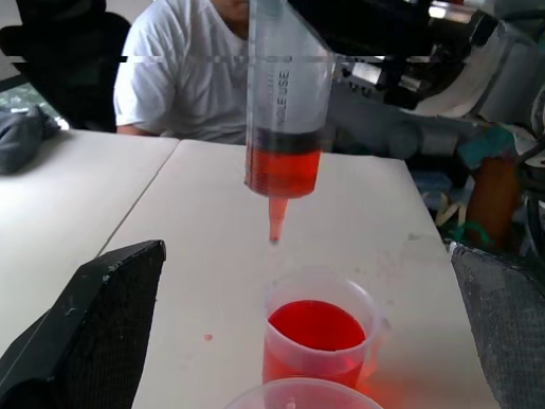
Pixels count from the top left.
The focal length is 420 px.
1. Less than 30 centimeters between the lens and the spot at [399, 210]? Return a boolean.
False
2. How far off is the spot at [204, 116] from whoever took this picture?
About 99.1 centimeters.
3. distance from camera to the spot at [209, 9]?
About 91.5 centimeters.
4. Let me know the depth of the spot at [297, 59].
About 19.3 centimeters.
5. Which one is farther, camera-wise: the spot at [360, 48] or the spot at [484, 83]?
The spot at [484, 83].
6. Tell me the distance between the spot at [209, 9] and the spot at [204, 116].
About 22.8 centimeters.
